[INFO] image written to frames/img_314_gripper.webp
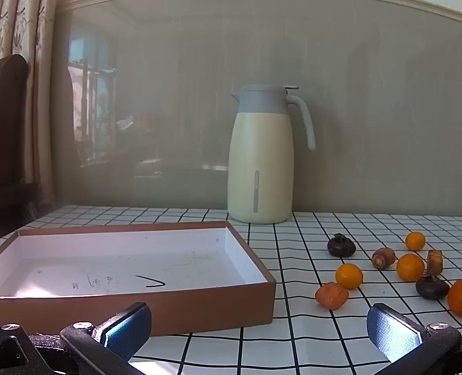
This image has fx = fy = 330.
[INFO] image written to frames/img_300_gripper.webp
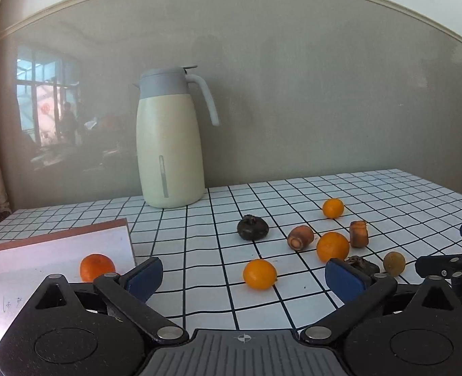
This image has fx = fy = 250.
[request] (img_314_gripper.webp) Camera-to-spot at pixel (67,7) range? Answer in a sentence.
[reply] That's 28.7 in.
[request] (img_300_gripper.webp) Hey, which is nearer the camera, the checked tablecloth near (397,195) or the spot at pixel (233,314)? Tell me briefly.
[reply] the spot at pixel (233,314)
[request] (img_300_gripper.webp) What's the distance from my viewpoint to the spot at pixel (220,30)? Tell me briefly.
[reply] Depth: 20.7 in.
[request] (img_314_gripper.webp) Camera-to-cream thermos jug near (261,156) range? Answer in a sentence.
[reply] That's 24.1 in.
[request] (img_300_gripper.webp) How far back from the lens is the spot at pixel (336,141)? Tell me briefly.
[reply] 24.9 in.
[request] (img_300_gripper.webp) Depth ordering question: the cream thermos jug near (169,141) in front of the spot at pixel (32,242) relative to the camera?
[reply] No
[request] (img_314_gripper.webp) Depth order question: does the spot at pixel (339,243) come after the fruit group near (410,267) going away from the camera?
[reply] Yes
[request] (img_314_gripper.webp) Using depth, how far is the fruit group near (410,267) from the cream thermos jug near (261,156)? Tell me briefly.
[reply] About 13.3 in.
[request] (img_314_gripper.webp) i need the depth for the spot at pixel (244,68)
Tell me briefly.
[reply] 28.5 in, roughly.
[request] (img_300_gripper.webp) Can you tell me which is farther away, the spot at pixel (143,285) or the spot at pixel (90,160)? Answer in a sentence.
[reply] The farther one is the spot at pixel (90,160).
